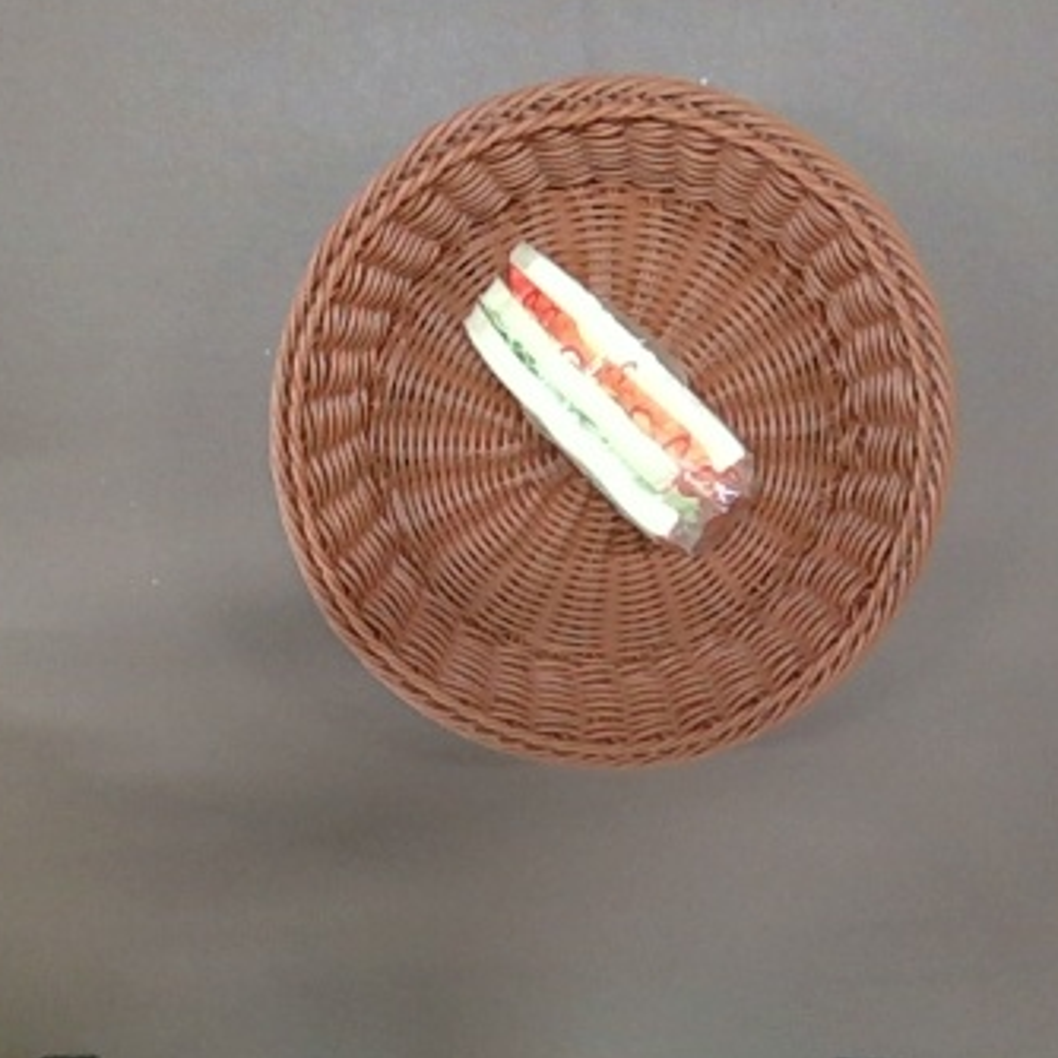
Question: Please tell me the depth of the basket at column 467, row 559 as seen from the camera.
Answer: 58.5 cm

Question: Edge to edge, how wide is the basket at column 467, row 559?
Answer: 28.8 cm

